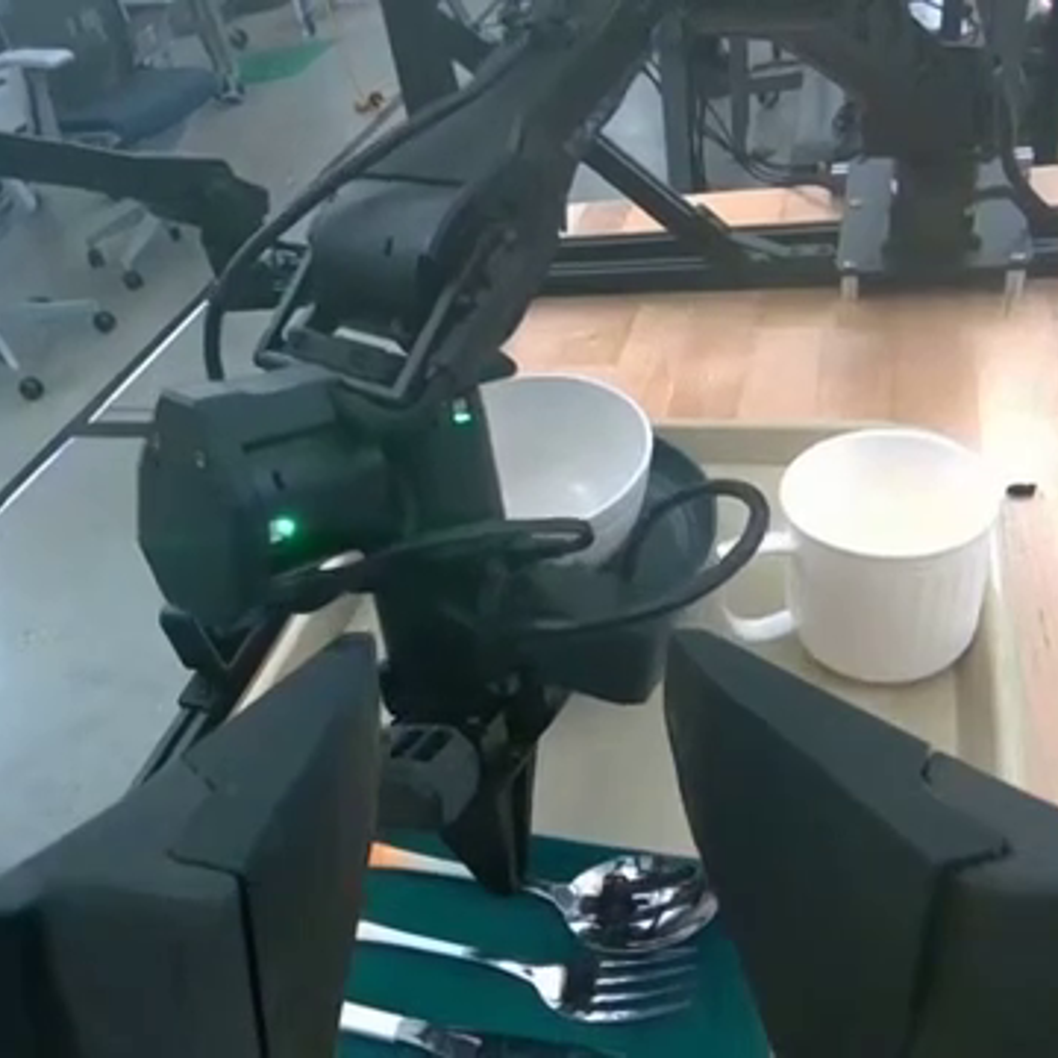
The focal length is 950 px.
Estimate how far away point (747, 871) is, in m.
0.086
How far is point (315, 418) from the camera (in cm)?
29.5
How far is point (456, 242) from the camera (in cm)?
29.4
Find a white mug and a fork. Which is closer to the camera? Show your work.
White mug: at (891, 495), depth ≈ 42.6 cm
Fork: at (603, 988), depth ≈ 35.0 cm
Depths: 35.0 < 42.6
Answer: fork
